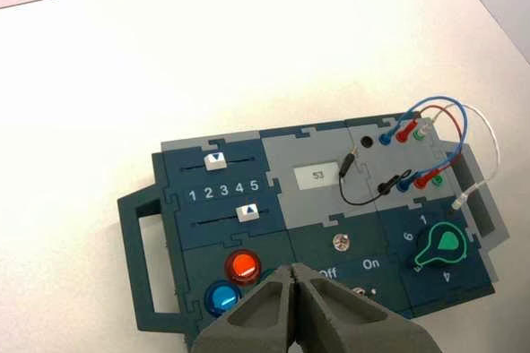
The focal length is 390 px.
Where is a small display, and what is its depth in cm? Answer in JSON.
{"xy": [317, 176], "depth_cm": 39.8}
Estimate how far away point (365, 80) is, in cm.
56.6
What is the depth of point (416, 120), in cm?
44.7
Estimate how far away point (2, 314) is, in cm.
37.5
